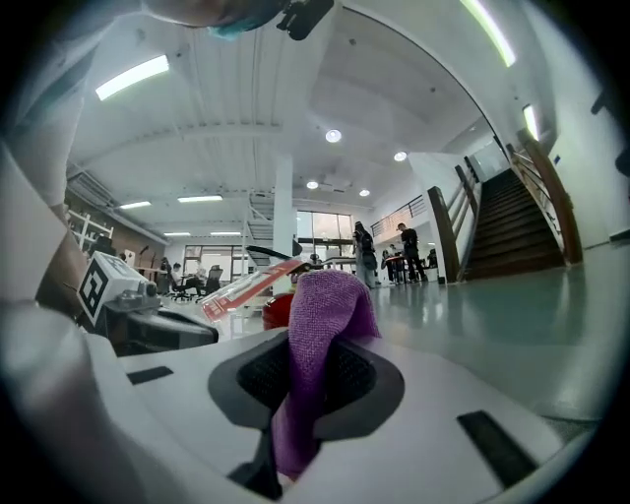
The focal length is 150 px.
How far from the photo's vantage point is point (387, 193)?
725.6 cm

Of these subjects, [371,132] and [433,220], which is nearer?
[433,220]

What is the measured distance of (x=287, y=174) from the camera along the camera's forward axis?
224.1 centimetres

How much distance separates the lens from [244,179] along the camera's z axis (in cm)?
306.8

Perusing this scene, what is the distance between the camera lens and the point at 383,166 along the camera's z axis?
227.27 inches

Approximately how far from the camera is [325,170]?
6110 millimetres

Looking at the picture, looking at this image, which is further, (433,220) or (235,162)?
(235,162)

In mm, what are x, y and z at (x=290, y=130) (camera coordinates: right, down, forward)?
(-346, -2030, 2001)

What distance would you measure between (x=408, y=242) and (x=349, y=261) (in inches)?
61.94

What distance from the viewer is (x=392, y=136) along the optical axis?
431.7 cm

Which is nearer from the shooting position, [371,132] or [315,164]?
[371,132]

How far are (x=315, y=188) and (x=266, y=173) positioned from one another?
15.056 ft

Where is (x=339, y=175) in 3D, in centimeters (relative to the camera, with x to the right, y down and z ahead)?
(126.0, -368.1, 639.7)

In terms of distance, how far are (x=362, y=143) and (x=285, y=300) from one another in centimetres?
658.9

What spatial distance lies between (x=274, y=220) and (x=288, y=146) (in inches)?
57.79

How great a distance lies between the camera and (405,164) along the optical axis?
538.1 centimetres

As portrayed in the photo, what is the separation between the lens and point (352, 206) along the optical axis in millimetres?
8591

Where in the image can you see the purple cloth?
(320,335)
